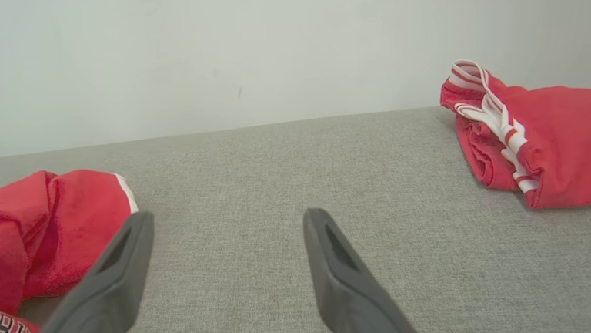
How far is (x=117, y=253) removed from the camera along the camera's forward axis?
86 mm

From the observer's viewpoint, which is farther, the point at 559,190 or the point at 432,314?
the point at 559,190

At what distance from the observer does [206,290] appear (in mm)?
211

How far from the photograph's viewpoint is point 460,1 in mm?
566

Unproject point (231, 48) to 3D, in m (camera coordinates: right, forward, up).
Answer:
(-0.099, 0.585, 0.176)

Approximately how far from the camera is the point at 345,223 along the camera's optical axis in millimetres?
258

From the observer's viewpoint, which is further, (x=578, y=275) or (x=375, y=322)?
(x=578, y=275)

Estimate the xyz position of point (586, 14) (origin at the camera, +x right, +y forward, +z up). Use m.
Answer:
(0.386, 0.572, 0.201)

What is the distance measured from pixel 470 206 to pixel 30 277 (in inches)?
11.07

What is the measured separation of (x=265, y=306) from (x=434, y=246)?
0.354ft

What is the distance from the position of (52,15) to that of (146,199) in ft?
1.45

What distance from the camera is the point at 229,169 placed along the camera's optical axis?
0.34m

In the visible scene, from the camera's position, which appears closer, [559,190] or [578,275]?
[578,275]

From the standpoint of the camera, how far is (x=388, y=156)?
0.34 meters

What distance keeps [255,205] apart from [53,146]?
1.809 ft

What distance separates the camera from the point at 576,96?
12.94 inches

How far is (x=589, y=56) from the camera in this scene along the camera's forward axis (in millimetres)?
595
